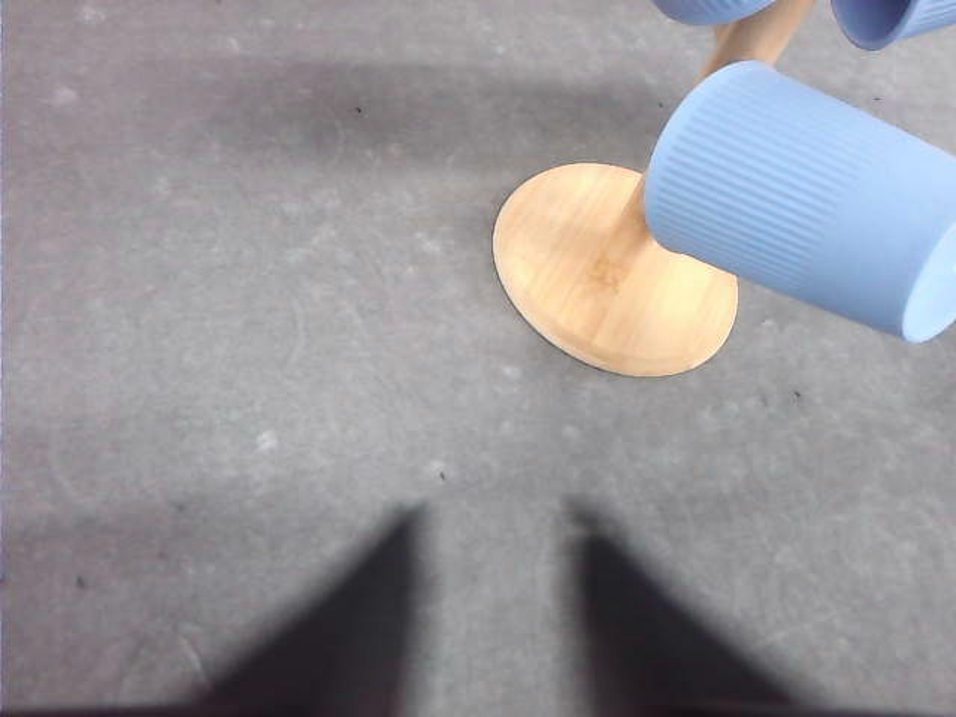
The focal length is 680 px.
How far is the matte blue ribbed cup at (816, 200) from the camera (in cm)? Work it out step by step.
Physical size ~ 6.9 cm
Opposite edges: (782, 290), (853, 108)
Apparent size = sqrt((853 - 782)**2 + (290 - 108)**2) = 195 px
Depth = focal length * physical size / apparent size = 680 * 6.9 / 195 = 24.1 cm
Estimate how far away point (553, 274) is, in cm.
38.4
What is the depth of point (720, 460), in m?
0.36
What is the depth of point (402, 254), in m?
0.38
